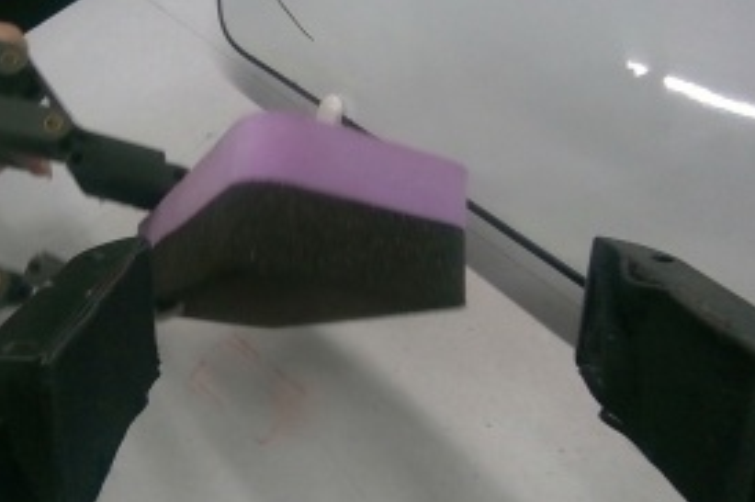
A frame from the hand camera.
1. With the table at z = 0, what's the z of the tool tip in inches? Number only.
4
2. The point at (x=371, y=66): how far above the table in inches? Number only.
2
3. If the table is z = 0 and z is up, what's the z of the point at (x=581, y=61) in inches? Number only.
3
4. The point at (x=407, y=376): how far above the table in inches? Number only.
0
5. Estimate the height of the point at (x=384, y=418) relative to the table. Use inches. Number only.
0
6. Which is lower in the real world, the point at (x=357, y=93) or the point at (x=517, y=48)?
point at (x=357, y=93)
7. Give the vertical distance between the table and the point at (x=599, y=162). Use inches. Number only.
2
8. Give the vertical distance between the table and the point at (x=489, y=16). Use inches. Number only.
3
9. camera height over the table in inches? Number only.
7
